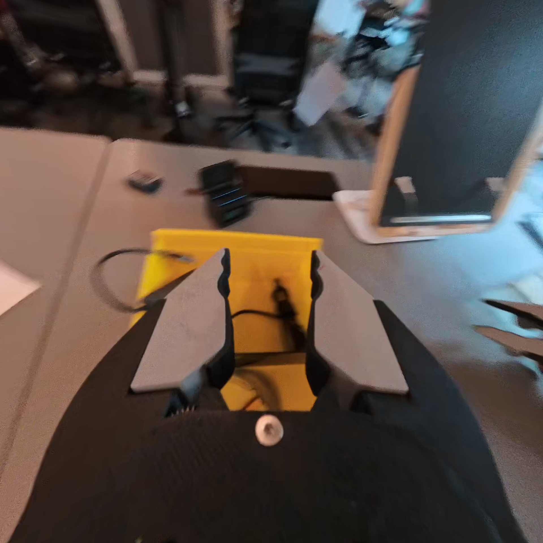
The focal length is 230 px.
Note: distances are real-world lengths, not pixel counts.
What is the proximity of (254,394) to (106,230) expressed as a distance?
1.142 ft

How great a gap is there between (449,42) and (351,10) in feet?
18.45

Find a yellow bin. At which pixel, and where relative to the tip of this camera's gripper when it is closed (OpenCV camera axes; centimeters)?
[235, 243], offset (-4.8, -2.2, 15.0)

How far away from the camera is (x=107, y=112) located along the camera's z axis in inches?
72.44

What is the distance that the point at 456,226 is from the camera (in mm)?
417

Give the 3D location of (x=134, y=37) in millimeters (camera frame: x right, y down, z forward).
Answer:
(-293, -500, 487)

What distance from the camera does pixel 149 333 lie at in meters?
0.08

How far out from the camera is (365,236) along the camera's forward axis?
0.49 meters

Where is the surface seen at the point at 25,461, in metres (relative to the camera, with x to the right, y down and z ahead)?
(-0.238, 0.184, 0.221)

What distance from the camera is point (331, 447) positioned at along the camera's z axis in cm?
4.7

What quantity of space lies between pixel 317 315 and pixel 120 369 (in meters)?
0.07

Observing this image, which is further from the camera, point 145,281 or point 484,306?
point 484,306

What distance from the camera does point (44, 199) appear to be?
1.271 ft

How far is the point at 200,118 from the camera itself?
80.21 inches

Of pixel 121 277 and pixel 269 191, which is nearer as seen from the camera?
pixel 121 277

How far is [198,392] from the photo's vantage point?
6.6 centimetres

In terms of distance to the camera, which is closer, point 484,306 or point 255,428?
point 255,428

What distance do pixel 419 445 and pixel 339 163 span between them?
70.2 cm
